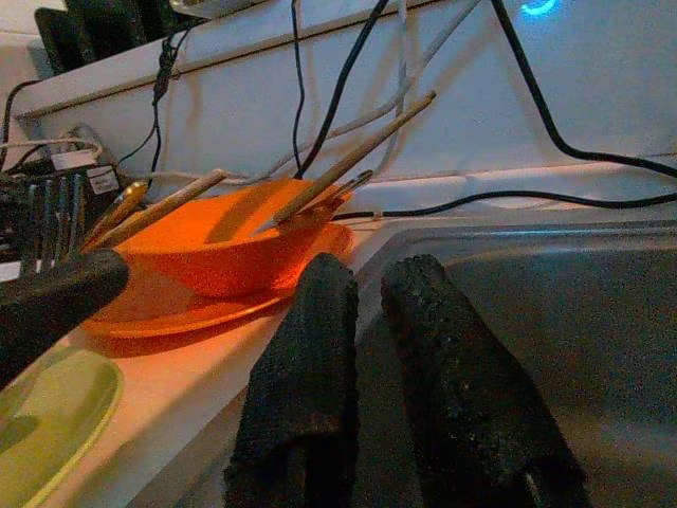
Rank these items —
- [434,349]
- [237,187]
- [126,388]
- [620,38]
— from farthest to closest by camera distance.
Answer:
[237,187] → [620,38] → [126,388] → [434,349]

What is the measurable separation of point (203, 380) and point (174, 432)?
38 mm

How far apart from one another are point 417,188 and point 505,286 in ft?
0.487

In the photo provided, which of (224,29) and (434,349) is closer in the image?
(434,349)

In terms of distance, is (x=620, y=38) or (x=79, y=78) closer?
(x=620, y=38)

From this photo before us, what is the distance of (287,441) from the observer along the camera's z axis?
0.184ft

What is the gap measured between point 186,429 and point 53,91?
0.622m

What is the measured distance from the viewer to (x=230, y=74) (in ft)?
1.564

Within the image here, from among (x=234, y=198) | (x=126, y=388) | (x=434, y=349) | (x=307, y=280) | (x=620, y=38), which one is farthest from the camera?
(x=234, y=198)

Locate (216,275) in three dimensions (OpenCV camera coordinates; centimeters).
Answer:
(-7.6, 1.9, 26.7)

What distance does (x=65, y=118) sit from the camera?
0.640 metres

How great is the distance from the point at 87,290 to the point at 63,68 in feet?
2.260

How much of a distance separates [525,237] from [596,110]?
4.70 inches

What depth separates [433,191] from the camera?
42.1 cm

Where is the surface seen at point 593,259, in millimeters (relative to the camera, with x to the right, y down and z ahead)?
(179, 10, 298)

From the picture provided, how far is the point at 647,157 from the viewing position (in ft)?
1.093

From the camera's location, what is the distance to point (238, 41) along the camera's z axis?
0.441 metres

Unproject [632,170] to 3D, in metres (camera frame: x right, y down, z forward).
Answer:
(0.234, -0.060, 0.339)

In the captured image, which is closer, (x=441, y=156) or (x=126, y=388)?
(x=126, y=388)

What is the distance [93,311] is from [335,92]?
28.0 cm

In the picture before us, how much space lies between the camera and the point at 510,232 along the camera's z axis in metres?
0.336

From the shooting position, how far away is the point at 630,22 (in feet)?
1.013

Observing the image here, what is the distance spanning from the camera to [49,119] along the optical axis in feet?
2.154
